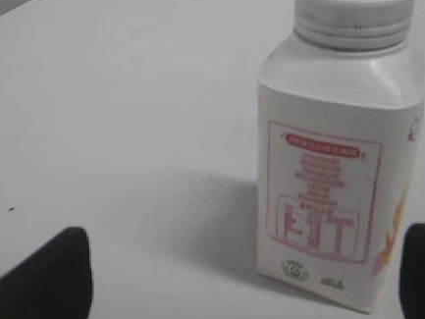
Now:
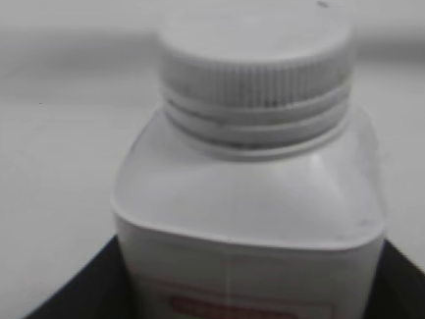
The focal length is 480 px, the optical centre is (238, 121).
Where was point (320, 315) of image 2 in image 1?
moved
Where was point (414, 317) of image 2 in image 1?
on the gripper
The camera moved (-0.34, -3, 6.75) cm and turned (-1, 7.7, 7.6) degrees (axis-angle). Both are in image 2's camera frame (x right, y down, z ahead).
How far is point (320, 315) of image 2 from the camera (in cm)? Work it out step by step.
Same point in image 1: it moved, so can't triangulate
Depth by eye: about 8.9 cm
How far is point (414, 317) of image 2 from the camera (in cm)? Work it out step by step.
Same point in image 1: it moves with the camera, so can't triangulate
Depth by eye: about 7.9 cm
